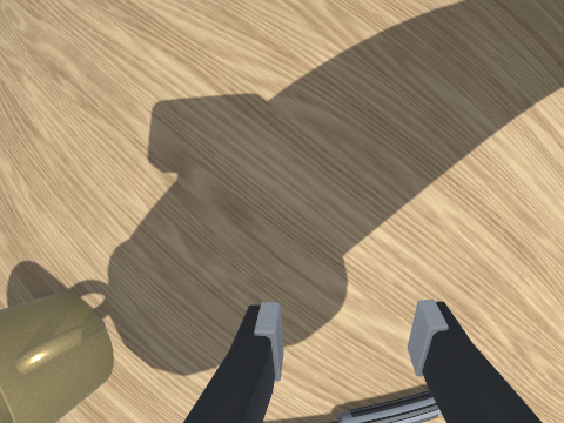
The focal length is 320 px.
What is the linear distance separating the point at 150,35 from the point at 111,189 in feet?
0.41

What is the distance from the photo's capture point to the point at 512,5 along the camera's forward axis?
194mm

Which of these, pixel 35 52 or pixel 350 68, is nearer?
pixel 350 68

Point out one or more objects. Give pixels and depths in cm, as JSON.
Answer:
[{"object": "mug", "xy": [12, 340], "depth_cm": 12.3}]

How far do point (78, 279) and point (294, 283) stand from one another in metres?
0.17

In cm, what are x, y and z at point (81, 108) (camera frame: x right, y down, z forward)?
(-16.7, -8.3, 21.5)

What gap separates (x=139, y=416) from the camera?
205 mm

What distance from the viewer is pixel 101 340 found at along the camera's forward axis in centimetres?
19.7

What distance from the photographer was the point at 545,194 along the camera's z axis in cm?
18.9

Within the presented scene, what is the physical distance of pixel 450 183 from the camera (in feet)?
0.64

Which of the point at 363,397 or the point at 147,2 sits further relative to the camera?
the point at 147,2

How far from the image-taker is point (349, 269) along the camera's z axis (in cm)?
19.8

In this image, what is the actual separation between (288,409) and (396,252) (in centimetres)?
13.8

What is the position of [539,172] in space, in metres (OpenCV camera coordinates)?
(0.204, -0.032, 0.190)

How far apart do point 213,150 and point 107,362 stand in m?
0.18

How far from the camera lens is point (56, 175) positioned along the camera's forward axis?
0.705ft

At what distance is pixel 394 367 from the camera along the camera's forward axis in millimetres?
194
